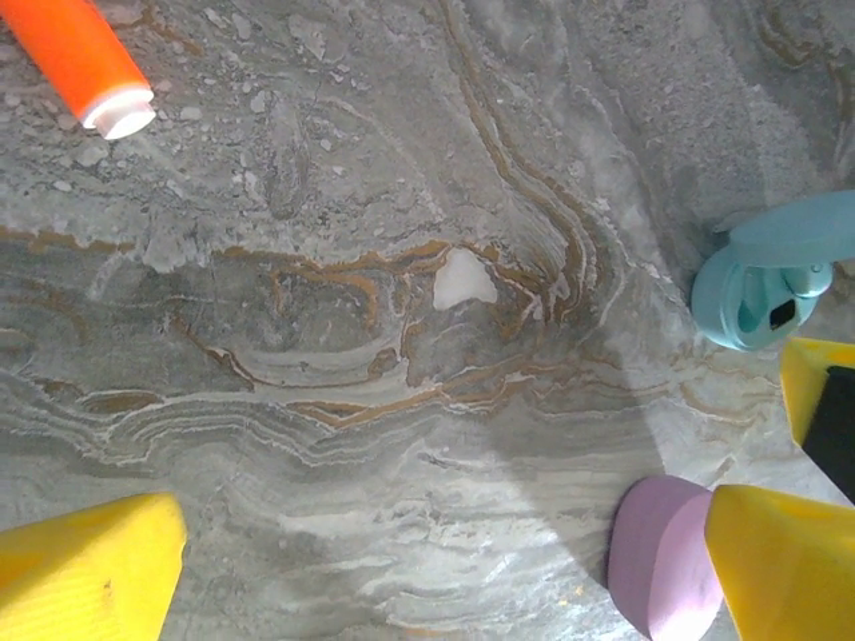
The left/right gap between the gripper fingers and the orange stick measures 7 cm to the left.
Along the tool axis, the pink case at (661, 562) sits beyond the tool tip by 6 cm.
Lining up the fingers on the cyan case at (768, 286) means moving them 12 cm to the right and 0 cm up.
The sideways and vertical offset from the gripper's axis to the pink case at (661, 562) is 7 cm to the right and 8 cm down.
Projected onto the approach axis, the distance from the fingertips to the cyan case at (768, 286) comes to 11 cm.
